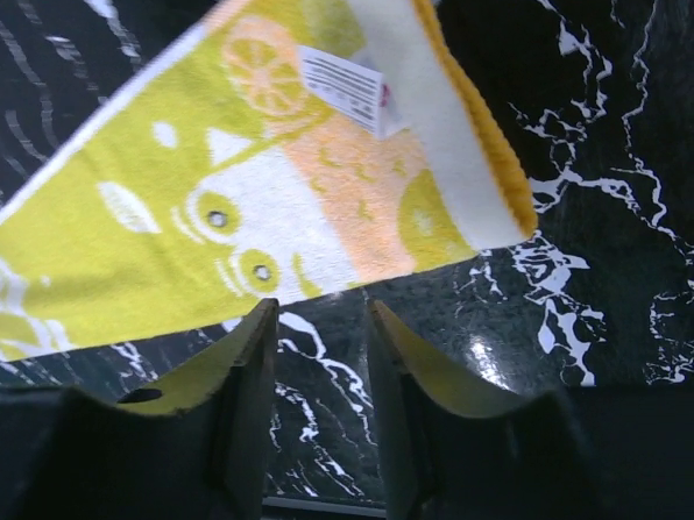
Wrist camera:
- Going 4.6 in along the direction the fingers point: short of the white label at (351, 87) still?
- No
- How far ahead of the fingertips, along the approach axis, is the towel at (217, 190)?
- About 3.2 in
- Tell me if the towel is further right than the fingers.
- No
